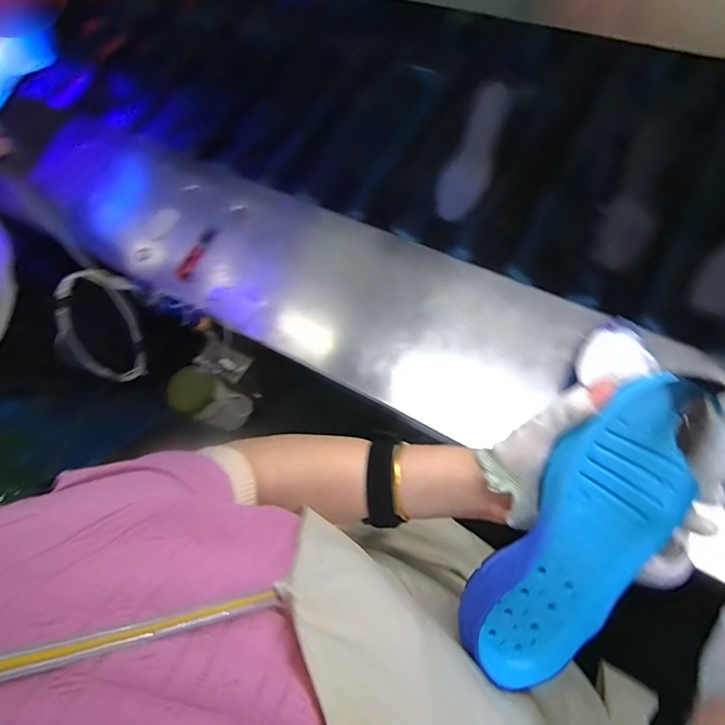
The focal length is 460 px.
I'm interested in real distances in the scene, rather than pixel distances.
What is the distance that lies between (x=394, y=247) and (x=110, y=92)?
0.790 meters

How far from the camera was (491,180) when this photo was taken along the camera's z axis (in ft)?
2.316

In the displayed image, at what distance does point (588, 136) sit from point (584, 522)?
0.566 m

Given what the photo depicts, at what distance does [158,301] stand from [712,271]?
0.714 meters

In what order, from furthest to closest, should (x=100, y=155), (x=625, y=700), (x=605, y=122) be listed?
(x=100, y=155) > (x=605, y=122) > (x=625, y=700)

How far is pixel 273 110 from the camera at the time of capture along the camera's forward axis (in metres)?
0.876

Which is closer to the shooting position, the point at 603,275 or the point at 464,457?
the point at 464,457

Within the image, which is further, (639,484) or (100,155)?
(100,155)

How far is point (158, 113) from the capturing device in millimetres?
949

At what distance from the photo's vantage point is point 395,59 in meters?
0.821

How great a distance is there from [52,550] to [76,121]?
3.076 ft

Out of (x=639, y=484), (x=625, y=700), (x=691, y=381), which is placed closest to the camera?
(x=691, y=381)

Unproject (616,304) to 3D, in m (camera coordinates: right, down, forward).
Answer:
(0.341, -0.078, 0.614)

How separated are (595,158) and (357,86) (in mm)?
453

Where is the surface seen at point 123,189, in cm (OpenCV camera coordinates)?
(-49.1, -35.5, 93.8)

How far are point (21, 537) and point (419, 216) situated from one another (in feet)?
2.154

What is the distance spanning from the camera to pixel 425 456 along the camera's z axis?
356 millimetres

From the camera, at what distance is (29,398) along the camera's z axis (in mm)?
921

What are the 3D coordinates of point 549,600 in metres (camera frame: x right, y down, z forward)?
(0.134, 0.170, 0.327)

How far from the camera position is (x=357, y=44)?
83.6 cm

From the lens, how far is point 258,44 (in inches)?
37.36

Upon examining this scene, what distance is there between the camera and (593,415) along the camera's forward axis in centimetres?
29.5

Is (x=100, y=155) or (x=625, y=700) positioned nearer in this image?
(x=625, y=700)
